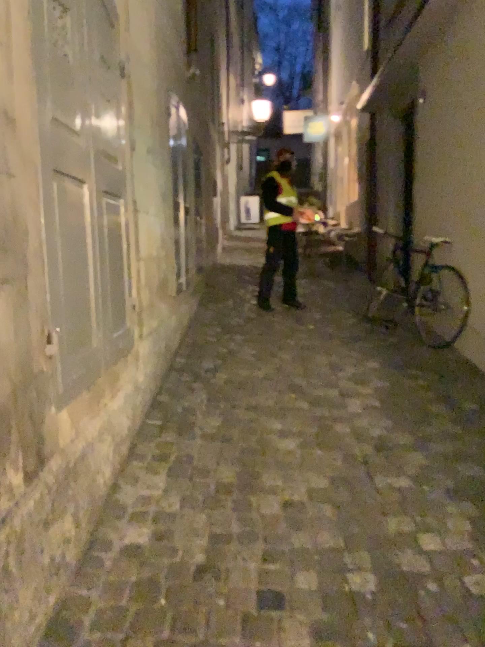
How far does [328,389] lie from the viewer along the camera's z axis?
3.50 m

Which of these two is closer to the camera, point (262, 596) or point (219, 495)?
point (262, 596)

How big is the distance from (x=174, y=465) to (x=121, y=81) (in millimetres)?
1878

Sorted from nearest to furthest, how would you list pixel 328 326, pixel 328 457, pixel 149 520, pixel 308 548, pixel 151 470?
pixel 308 548 → pixel 149 520 → pixel 151 470 → pixel 328 457 → pixel 328 326

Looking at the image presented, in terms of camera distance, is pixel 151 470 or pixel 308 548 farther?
pixel 151 470

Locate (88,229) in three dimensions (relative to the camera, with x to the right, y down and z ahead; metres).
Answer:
(-0.60, -0.34, 2.10)

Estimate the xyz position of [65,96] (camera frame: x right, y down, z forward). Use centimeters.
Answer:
(-60, -75, 181)

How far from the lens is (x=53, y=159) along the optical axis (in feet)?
5.58

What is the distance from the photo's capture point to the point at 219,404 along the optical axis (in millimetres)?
3234

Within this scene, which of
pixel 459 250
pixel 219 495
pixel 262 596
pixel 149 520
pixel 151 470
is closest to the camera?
pixel 262 596

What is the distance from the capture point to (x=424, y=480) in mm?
2371

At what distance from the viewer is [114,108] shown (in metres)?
2.48

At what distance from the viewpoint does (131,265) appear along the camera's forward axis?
115 inches

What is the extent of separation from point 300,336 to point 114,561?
3.12 m

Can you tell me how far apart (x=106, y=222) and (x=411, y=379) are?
2.30 metres

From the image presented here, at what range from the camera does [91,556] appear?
72.5 inches

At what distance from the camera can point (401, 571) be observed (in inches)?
71.7

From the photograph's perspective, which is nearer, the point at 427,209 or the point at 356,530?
the point at 356,530

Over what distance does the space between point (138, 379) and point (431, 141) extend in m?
3.20

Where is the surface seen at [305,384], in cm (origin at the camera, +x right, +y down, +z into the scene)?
(43, 46, 360)

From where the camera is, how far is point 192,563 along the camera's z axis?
1831 mm

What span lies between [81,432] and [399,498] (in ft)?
4.38

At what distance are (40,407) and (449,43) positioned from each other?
4.03 metres
